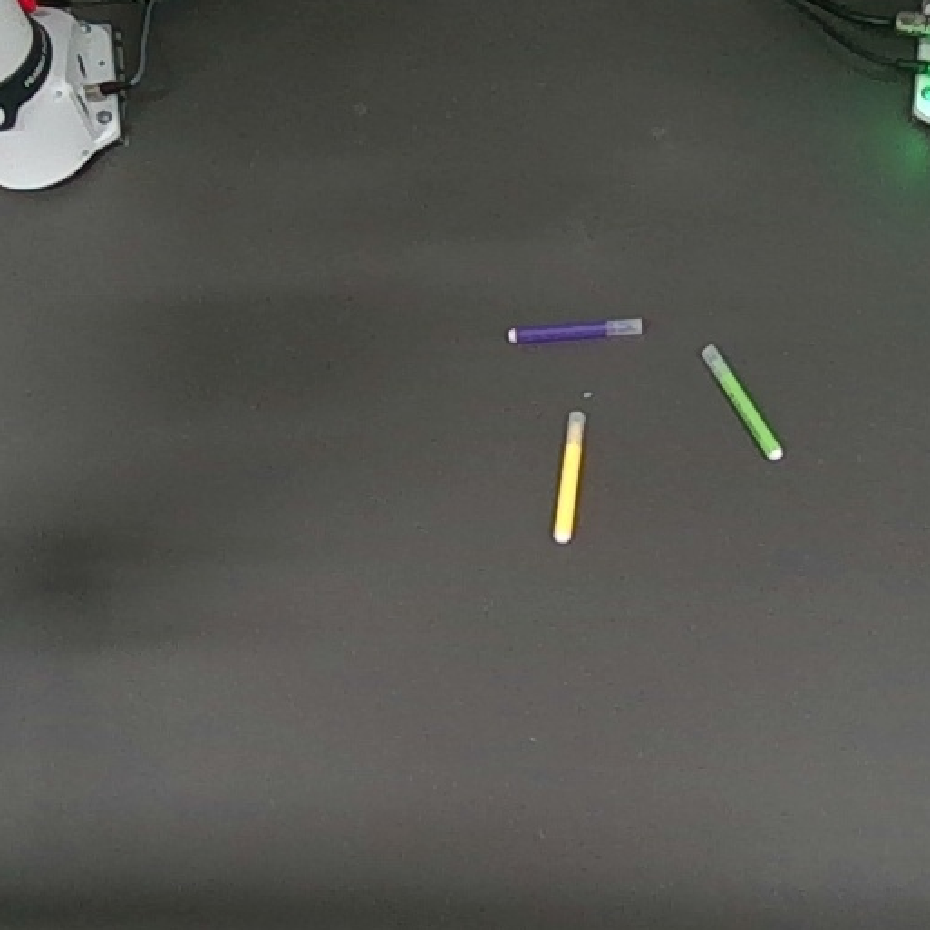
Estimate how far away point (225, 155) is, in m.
1.27
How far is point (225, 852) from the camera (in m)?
1.02
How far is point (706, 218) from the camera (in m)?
1.22
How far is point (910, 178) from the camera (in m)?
1.22
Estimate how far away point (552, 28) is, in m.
1.30
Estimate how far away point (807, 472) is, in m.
1.12
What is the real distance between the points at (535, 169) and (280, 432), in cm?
38.6
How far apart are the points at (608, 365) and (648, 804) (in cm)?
42.4
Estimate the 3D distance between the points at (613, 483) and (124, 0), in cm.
80.1
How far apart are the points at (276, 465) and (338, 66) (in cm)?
46.8
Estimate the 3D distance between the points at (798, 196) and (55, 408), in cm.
78.2
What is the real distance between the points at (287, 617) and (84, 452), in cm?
27.1
